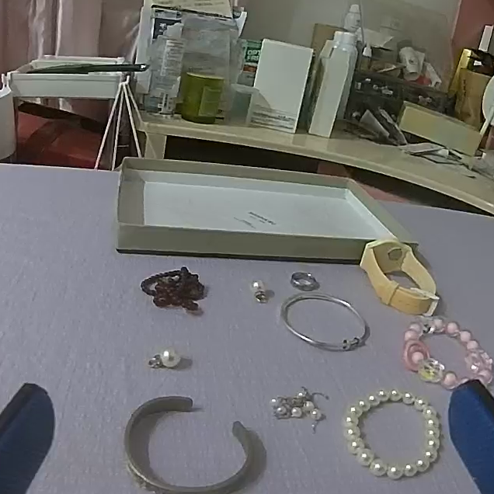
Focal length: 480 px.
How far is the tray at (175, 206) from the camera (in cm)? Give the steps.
Real span ≈ 30.4 cm
Edges: (117, 204), (391, 217)
Span in the image = √((391 - 117)² + (217 - 204)²) = 274 px
Depth = focal length × real span / span in the image = 480 × 30.4 / 274 = 53.3 cm
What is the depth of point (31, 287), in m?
0.330
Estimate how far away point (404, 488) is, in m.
0.229
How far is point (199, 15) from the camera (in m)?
0.929
